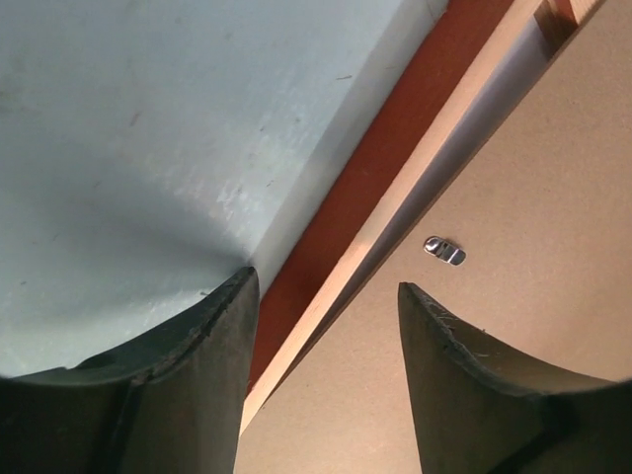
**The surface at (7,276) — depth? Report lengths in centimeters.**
Around 9.7 cm

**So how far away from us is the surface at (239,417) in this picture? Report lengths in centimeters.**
Around 12.4 cm

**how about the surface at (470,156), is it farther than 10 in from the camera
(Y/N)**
N

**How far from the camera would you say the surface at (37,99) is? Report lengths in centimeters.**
Around 7.9 cm

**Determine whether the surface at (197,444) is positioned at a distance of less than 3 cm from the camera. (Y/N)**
N

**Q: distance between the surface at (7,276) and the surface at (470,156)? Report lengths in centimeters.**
Around 15.5 cm

